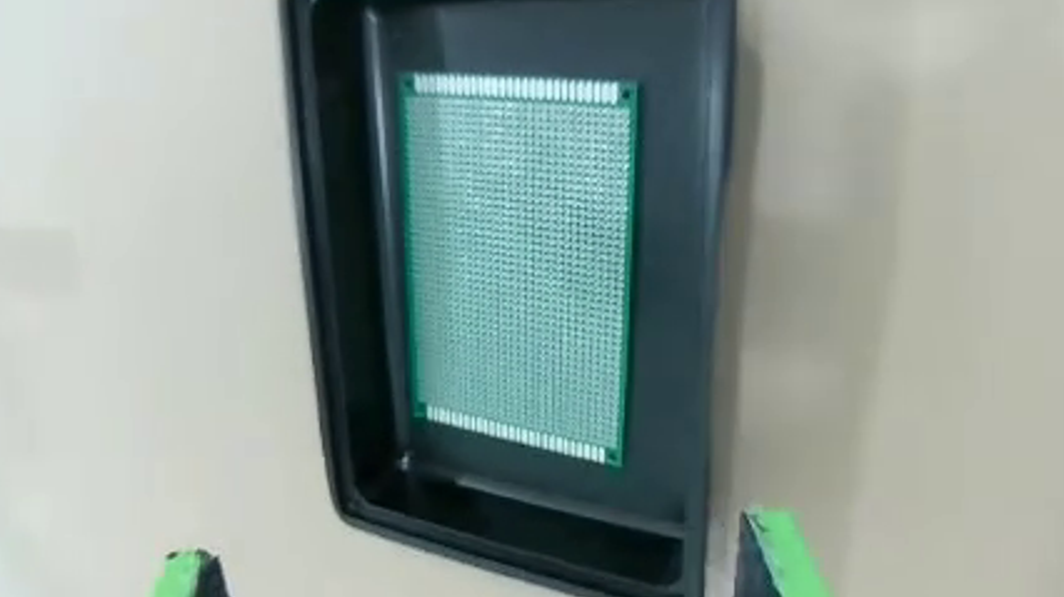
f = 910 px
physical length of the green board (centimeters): 12.0
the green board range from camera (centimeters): 28.1
